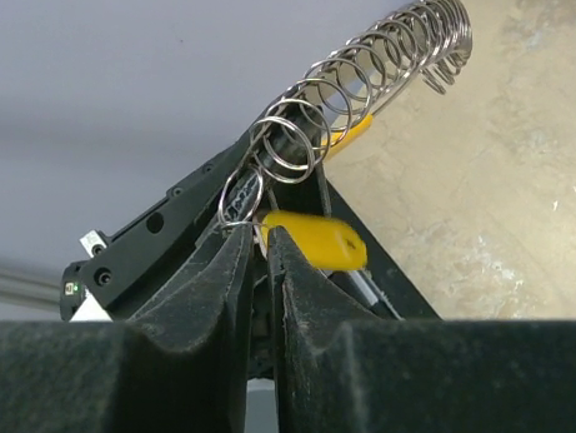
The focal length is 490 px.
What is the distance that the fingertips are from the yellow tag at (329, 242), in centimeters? 5.0 cm.
